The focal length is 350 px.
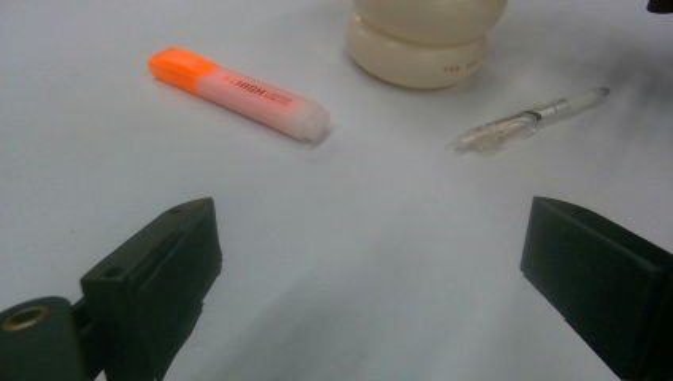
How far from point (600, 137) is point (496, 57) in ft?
0.336

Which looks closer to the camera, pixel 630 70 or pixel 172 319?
pixel 172 319

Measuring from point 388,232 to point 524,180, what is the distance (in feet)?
0.296

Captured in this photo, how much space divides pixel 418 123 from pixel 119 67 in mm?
198

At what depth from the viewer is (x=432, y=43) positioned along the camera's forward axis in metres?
0.210

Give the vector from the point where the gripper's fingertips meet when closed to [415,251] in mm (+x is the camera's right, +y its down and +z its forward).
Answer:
(26, 20, 42)

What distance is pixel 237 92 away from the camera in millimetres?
199

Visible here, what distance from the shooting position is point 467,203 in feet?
0.582

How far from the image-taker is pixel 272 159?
18.5 centimetres

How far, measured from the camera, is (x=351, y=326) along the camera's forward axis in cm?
13.2

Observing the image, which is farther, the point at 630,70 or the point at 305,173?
the point at 630,70

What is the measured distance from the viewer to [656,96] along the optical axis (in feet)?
0.873

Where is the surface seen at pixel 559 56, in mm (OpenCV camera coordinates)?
(192, -116, 295)

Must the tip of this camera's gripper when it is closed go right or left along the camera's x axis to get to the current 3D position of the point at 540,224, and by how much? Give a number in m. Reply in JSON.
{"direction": "right", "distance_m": 0.041}

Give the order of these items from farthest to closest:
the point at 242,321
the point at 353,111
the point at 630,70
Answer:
the point at 630,70, the point at 353,111, the point at 242,321

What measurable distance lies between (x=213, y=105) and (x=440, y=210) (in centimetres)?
14.5

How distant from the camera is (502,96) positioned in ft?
0.805

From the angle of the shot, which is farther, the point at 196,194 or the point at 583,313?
the point at 196,194

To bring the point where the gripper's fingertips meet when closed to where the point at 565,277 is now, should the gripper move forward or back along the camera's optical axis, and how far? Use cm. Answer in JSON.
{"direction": "back", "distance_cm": 3.6}

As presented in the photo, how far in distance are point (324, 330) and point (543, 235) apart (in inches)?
3.27

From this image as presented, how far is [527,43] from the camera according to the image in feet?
0.997

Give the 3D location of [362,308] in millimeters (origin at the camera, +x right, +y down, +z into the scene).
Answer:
(10, 47, 137)

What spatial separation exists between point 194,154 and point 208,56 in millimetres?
98

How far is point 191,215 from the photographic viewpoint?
7.6cm

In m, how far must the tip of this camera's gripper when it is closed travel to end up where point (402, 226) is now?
0.056

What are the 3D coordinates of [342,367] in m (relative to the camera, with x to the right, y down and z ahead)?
(0.002, 0.063, 0.122)

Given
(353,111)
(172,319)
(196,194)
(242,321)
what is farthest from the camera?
(353,111)
